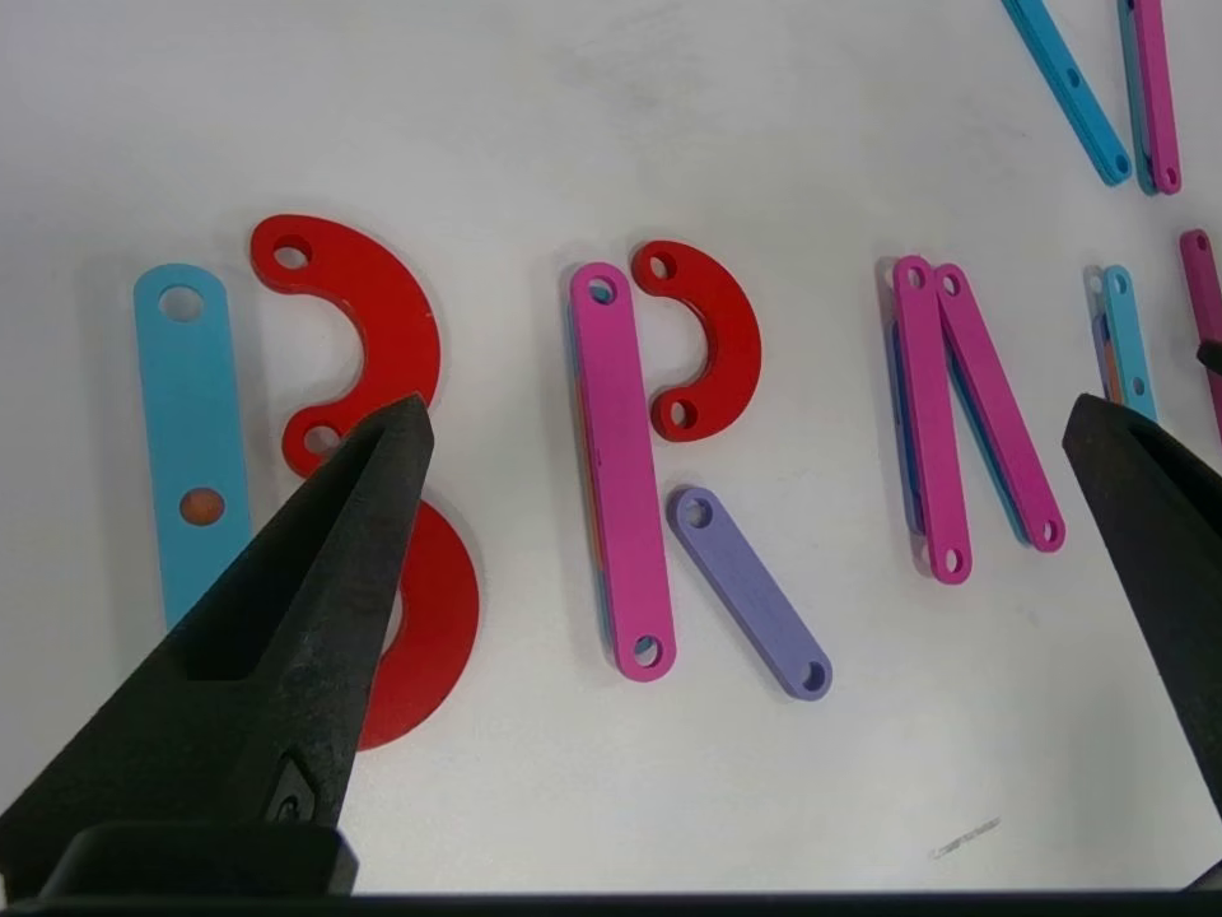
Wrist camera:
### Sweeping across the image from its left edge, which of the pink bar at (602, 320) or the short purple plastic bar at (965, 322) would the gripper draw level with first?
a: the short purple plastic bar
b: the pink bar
b

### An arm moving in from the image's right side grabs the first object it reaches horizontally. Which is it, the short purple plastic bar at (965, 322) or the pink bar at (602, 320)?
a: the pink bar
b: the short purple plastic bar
b

